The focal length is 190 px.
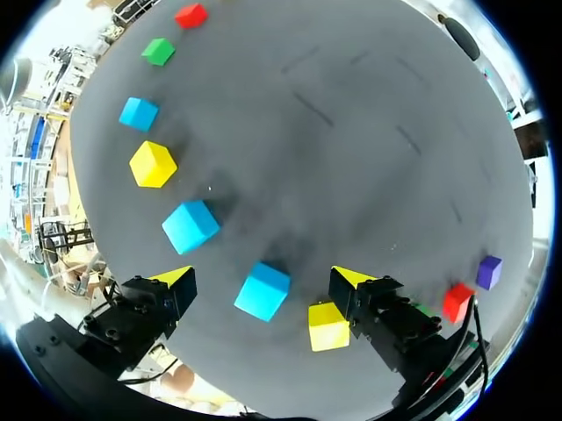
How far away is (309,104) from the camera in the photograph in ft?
0.45

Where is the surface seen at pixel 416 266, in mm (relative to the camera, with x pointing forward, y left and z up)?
(120, -135, -57)

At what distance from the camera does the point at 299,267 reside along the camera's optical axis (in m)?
0.14

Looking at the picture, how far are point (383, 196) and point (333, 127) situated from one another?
6.8 cm

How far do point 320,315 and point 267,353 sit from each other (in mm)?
87

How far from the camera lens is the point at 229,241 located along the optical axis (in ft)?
0.50

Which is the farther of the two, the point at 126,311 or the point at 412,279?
the point at 412,279

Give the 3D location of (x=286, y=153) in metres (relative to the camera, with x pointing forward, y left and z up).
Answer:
(0.140, -0.015, 0.039)

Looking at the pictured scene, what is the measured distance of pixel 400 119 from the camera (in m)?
0.12

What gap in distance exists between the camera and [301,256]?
14.0 centimetres

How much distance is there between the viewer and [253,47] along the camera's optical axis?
142 millimetres

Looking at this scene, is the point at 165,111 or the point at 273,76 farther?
the point at 165,111

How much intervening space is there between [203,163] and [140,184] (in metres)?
0.06

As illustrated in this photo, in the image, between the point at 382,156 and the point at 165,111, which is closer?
the point at 382,156

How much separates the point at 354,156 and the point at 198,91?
160 millimetres

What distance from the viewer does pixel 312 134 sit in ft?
0.45

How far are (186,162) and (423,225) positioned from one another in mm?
223

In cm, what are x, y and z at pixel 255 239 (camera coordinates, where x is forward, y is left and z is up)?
(14.7, 0.9, -2.9)

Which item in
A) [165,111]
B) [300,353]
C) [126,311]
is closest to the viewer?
[126,311]

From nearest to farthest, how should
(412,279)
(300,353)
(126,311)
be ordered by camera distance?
(126,311) < (412,279) < (300,353)

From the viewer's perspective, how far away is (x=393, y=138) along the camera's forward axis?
0.402ft

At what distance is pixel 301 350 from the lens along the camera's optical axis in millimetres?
142

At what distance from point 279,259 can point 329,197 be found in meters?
0.06
